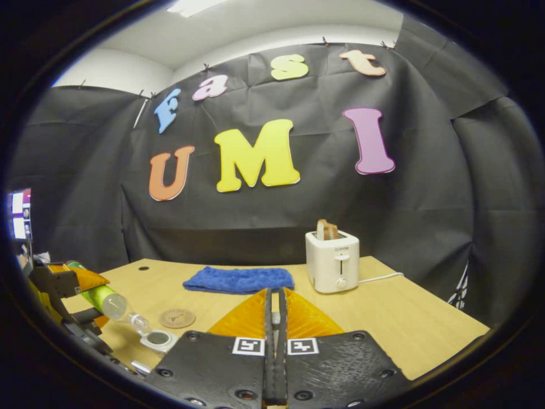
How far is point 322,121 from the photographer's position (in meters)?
0.650

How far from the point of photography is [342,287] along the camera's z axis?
1.253 ft

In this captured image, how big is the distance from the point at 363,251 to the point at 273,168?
0.498 metres

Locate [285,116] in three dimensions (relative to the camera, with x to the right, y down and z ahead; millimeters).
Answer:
(55, -435, 707)

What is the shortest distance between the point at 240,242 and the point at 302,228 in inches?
9.79

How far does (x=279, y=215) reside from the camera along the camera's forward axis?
66.5cm

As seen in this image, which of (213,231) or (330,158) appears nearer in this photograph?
(330,158)

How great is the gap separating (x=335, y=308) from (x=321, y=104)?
827mm

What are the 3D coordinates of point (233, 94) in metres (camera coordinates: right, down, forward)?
(-0.215, -0.676, 0.807)

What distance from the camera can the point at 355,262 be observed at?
1.264ft

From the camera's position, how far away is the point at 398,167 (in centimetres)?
52.5

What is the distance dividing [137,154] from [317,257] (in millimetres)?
1260

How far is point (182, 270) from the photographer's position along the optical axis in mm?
652

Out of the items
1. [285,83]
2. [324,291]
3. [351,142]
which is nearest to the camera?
[324,291]

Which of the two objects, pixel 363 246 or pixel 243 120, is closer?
pixel 363 246

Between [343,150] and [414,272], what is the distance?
1.940 feet

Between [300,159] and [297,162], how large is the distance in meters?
0.018

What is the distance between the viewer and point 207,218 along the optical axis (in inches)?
29.13

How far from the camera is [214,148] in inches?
30.90

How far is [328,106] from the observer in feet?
2.128

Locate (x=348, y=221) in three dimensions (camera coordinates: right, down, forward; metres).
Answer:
(0.268, 0.069, 0.604)

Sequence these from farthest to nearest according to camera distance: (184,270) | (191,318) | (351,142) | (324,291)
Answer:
1. (184,270)
2. (351,142)
3. (324,291)
4. (191,318)

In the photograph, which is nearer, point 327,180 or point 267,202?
point 327,180
